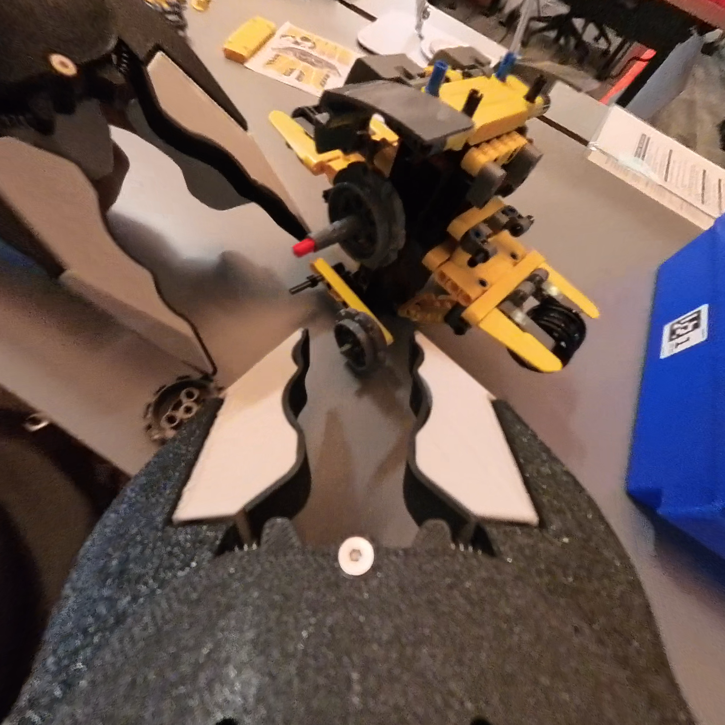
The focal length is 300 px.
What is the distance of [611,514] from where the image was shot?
7.35 inches

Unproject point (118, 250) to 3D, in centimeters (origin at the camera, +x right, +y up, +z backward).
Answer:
(-9.4, 4.3, -11.7)

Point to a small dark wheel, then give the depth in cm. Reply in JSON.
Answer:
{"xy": [359, 345], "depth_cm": 16.7}

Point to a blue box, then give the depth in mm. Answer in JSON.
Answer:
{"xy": [686, 372], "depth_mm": 203}

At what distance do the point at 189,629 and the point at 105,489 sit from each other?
0.255 meters

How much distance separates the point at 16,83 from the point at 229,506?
0.487 ft

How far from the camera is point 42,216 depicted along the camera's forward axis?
103 millimetres

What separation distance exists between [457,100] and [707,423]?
212mm

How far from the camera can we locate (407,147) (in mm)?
115

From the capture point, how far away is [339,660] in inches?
1.62

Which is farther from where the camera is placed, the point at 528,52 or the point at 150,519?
the point at 528,52

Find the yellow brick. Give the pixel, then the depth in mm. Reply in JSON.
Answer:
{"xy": [249, 39], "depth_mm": 316}

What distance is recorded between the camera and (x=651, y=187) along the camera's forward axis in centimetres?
39.6

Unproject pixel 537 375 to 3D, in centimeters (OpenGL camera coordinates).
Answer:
(12.8, -1.0, -22.1)

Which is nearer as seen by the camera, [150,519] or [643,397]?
[150,519]

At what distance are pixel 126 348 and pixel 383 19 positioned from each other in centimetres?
56.2

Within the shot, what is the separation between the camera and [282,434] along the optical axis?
0.080 metres

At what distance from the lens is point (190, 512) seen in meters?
0.062

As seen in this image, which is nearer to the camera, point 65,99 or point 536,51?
point 65,99

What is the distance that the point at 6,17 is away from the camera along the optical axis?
0.095 meters
